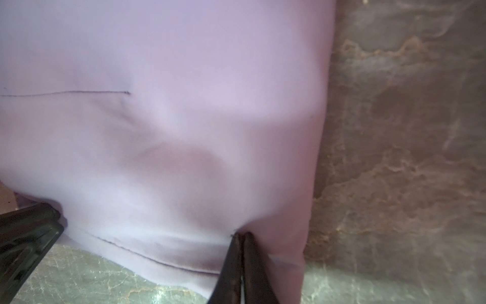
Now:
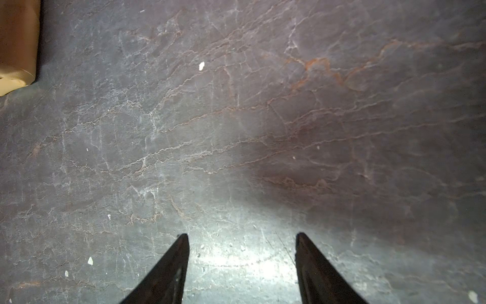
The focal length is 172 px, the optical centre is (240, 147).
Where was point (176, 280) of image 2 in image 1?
on the gripper
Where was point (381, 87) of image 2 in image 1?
out of view
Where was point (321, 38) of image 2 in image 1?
out of view
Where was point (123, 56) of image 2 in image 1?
out of view
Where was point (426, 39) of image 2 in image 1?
out of view
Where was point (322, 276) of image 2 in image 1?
on the gripper
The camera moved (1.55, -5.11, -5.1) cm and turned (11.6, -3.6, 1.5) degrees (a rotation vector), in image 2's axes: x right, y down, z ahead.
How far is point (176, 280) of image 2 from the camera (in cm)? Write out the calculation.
In image 1: it moves with the camera, so can't triangulate
Depth ≈ 7.9 cm
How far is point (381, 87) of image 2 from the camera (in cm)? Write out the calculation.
In image 1: out of view, so can't triangulate
Depth ≈ 11.3 cm
